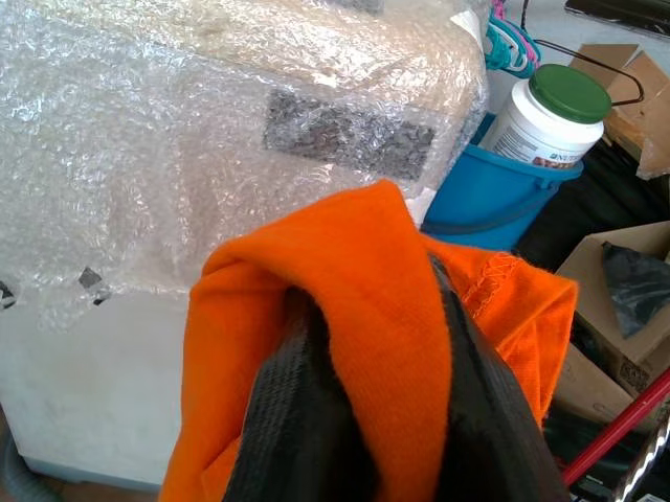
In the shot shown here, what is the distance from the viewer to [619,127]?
78.8cm

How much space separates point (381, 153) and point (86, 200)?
24.9 cm

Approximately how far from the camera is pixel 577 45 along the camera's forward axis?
0.828 meters

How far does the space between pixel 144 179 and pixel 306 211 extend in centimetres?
30.1

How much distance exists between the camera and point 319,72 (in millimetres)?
318

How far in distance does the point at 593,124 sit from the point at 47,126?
24.78 inches

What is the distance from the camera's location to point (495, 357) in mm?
63

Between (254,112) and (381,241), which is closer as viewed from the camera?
(381,241)

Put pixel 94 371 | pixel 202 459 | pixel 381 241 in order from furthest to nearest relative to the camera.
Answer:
1. pixel 94 371
2. pixel 202 459
3. pixel 381 241

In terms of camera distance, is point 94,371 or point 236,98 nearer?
point 236,98

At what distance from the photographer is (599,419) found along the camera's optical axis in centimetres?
81.5

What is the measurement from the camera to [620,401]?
0.790m

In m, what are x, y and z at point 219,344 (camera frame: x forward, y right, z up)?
(0.093, -0.025, -0.022)

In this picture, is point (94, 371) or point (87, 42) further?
point (94, 371)

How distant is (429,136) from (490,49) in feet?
1.459

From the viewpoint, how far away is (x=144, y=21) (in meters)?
0.294

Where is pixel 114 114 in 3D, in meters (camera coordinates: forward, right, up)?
(0.322, -0.167, 0.099)

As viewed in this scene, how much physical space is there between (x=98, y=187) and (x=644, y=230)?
0.917m

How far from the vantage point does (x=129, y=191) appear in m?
0.350

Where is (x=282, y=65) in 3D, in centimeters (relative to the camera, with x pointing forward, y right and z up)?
(31.3, -3.9, 13.3)

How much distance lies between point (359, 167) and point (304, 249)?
292 millimetres

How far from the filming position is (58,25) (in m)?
0.295

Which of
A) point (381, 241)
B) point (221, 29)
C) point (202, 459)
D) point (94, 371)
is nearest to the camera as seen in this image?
point (381, 241)
